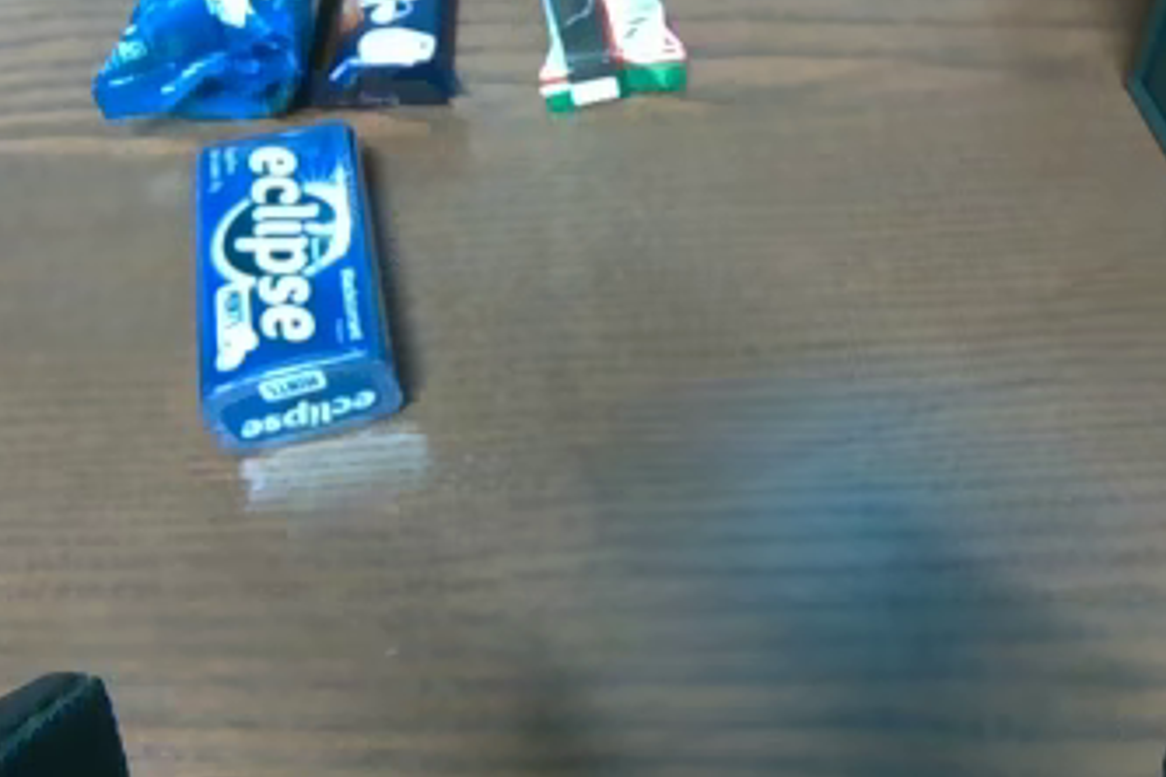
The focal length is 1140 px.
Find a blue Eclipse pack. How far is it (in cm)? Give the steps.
Pixel: (299, 369)
Endpoints: (202, 301), (375, 271)
Size in pixels = √((375 - 202)² + (301 - 271)²) = 176 px
Real size ≈ 3.7 cm
Depth = focal length × real size / size in pixels = 1140 × 3.7 / 176 = 24.0 cm
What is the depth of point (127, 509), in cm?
24.0
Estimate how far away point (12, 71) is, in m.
0.332
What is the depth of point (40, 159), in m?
0.308
